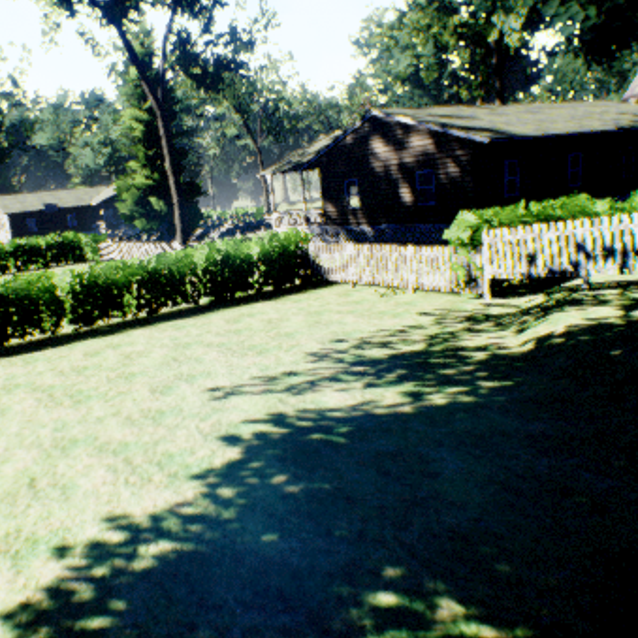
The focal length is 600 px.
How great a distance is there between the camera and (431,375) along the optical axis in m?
10.7

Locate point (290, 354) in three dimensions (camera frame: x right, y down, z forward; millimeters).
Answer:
(-632, 715, 12577)

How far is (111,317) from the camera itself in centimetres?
1702

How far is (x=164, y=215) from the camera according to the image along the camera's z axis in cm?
4279

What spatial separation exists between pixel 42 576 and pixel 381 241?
29719 mm

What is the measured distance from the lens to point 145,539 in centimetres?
609

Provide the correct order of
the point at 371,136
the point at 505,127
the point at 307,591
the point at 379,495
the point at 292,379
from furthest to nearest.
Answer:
the point at 371,136 → the point at 505,127 → the point at 292,379 → the point at 379,495 → the point at 307,591

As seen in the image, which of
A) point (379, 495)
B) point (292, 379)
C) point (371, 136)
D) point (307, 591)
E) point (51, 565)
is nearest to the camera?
point (307, 591)

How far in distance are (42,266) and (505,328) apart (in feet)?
116

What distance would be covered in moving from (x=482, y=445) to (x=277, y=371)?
4560 millimetres

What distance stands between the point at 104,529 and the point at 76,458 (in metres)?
2.14

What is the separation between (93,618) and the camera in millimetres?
4957

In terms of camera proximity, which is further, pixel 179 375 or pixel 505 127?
pixel 505 127

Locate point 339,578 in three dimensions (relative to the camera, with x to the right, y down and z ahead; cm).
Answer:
(15, 223, 542)

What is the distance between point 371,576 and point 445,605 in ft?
2.12

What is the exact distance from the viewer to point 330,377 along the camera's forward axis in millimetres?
10926

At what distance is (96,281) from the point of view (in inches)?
649

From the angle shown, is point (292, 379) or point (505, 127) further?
point (505, 127)

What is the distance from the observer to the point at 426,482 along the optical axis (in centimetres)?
702

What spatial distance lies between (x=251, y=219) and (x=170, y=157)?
1567 inches

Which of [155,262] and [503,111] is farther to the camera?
[503,111]

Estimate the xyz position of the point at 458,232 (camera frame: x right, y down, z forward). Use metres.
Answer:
(3.50, -2.28, 16.22)

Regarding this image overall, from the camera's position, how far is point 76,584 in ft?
17.7
